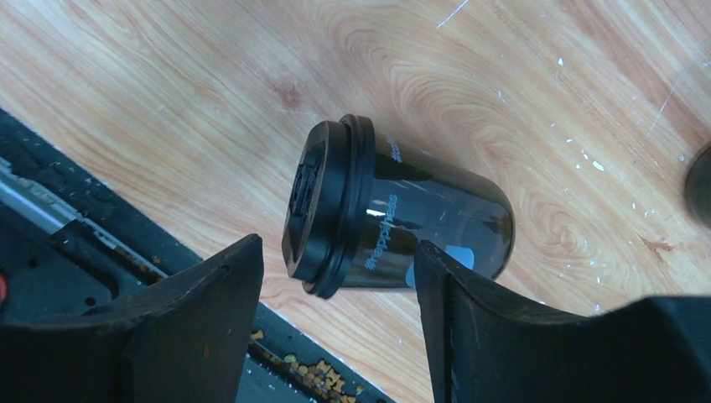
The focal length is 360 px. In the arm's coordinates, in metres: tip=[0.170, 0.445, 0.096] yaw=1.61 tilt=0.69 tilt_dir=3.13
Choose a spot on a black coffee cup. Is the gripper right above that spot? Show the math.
Black coffee cup: pixel (381, 197)
Going straight down, the gripper lands at: (337, 242)
Offset right in the picture: about 0.018 m
Offset up in the picture: about 0.018 m
Picture right, in the arm's axes = (cos(yaw), sin(yaw)) = (cos(1.61), sin(1.61)) = (-0.039, 0.999)
Picture up, in the arm's axes = (-sin(yaw), cos(yaw)) = (-0.999, -0.039)
Move = offset right * picture right + offset up * picture up = 0.018 * (-0.039, 0.999) + 0.018 * (-0.999, -0.039) = (-0.019, 0.017) m
Goal = tip + move = (0.170, 0.445) + (-0.019, 0.017) = (0.151, 0.462) m
Length of the move = sqrt((-0.019)^2 + 0.017^2) = 0.025 m
Lined up (within 0.02 m)? 0.025 >= 0.02, so no
